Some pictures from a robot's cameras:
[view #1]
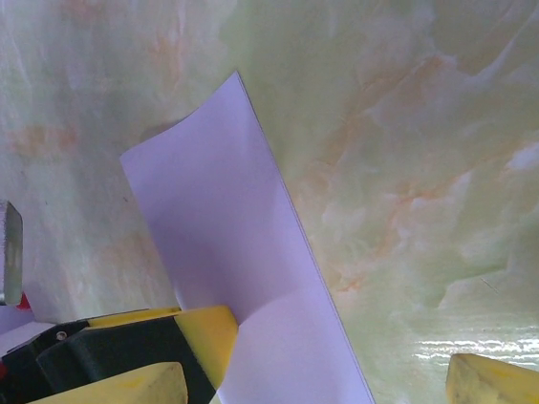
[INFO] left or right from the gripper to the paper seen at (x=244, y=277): left
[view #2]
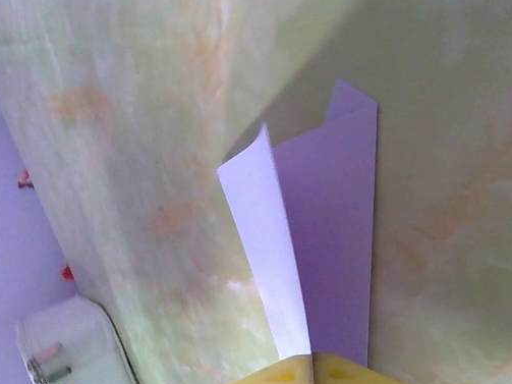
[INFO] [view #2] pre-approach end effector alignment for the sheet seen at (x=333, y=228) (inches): right: 0.3, up: 0.6
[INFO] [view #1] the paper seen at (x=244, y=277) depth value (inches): 7.3
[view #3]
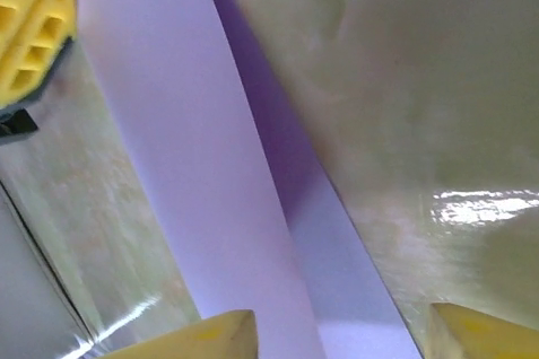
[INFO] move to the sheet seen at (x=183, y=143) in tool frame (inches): left: 2.2, up: 0.4, forward: 3.0
